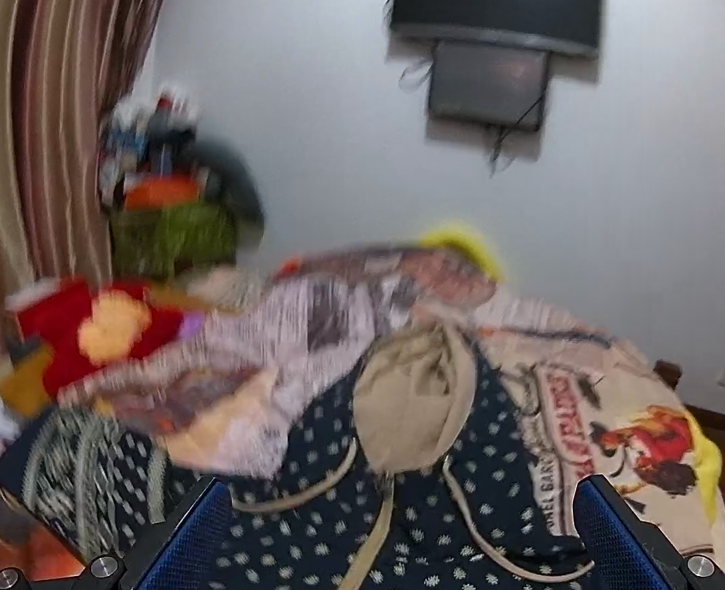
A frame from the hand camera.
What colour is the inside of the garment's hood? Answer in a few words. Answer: Beige or tan
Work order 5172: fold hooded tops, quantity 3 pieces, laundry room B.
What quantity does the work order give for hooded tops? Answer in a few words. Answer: 3 pieces
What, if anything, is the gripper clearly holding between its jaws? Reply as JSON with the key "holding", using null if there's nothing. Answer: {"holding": null}
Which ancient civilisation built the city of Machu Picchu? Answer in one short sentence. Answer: The Inca built Machu Picchu.
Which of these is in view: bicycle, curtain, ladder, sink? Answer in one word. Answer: Curtain
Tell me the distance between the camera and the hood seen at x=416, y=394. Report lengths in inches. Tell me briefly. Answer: 16.6 inches, roughly.
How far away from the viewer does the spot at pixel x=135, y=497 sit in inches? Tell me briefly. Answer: That's 12.9 inches.
